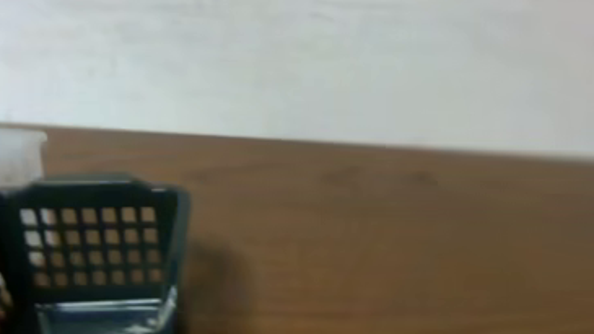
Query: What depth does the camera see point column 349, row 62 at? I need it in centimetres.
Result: Roughly 57.5cm.
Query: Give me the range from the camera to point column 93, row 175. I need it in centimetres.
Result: Roughly 53.5cm.
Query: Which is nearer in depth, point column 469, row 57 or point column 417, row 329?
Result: Point column 417, row 329.
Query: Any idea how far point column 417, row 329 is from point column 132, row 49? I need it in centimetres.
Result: Roughly 42.5cm.
